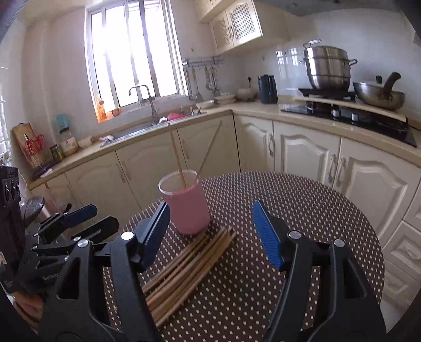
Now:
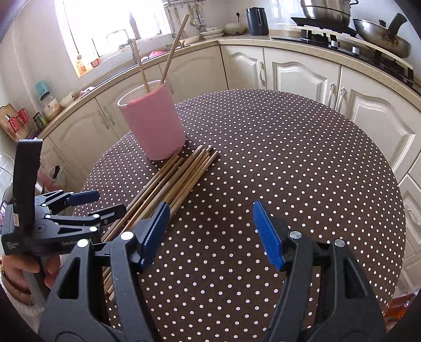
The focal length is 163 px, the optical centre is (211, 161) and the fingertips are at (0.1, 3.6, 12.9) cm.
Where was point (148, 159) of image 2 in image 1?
[178, 232]
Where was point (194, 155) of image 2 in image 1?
[218, 235]
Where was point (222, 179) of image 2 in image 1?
[240, 253]
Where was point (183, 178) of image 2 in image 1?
[211, 252]
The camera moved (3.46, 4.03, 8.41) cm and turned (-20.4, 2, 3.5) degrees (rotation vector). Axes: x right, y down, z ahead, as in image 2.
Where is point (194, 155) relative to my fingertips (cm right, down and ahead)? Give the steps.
In image 1: (218, 235)
Lens distortion: too large to triangulate
Estimated depth ≈ 24.4 cm
Right of the camera = (x − centre x) × depth / focal length = (194 − 211) × 24.4 / 163 = -2.5 cm
Down from the camera = (y − centre y) × depth / focal length = (155 − 161) × 24.4 / 163 = -0.9 cm
Offset = (right, down, depth) − fingertips = (-2.5, -0.9, 24.4) − (0.1, 3.6, 12.9) = (-2.6, -4.5, 11.5) cm
If I closed now, would that point be between the fingertips? no
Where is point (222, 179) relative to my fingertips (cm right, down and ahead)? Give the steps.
In image 1: (240, 253)
Lens distortion: too large to triangulate
Estimated depth ≈ 21.6 cm
Right of the camera = (x − centre x) × depth / focal length = (222 − 211) × 21.6 / 163 = 1.5 cm
Down from the camera = (y − centre y) × depth / focal length = (179 − 161) × 21.6 / 163 = 2.4 cm
Offset = (right, down, depth) − fingertips = (1.5, 2.4, 21.6) − (0.1, 3.6, 12.9) = (1.4, -1.2, 8.7) cm
If I closed now, would that point be between the fingertips? no
